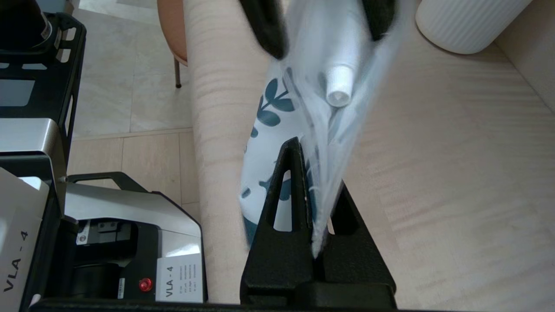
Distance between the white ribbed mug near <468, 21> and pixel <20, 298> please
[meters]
roughly 0.555 m
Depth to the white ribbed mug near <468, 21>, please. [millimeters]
The white ribbed mug near <468, 21> sits about 286 mm away.
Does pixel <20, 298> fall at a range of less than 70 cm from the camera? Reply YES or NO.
YES.
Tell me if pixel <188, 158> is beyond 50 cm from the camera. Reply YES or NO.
YES.
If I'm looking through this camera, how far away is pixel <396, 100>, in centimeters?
26.4 cm or so.
